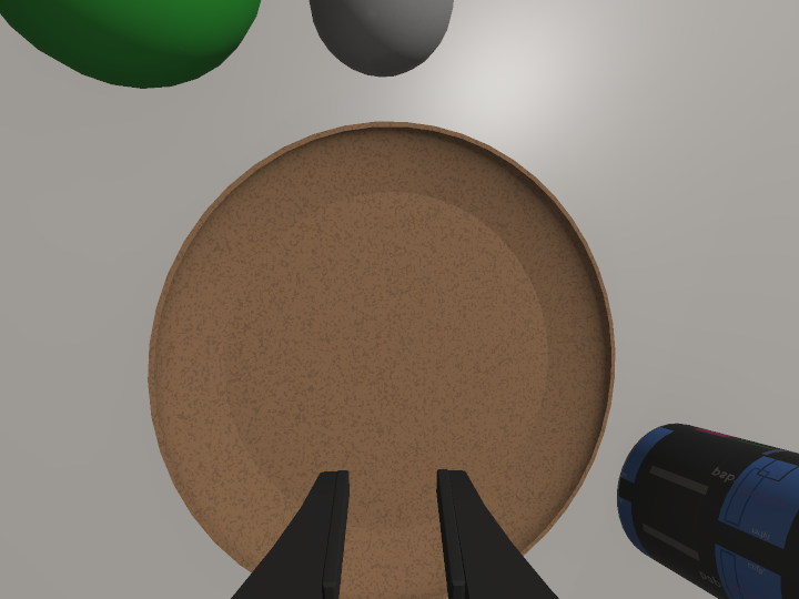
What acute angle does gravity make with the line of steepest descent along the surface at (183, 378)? 60°.
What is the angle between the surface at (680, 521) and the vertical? 0°.
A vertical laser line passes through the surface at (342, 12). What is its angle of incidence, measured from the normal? 62°.
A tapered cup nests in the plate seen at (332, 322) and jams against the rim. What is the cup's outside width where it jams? 14.7 centimeters.
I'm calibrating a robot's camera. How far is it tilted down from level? 73°.
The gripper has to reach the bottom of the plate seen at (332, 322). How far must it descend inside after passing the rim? 1.2 centimeters.
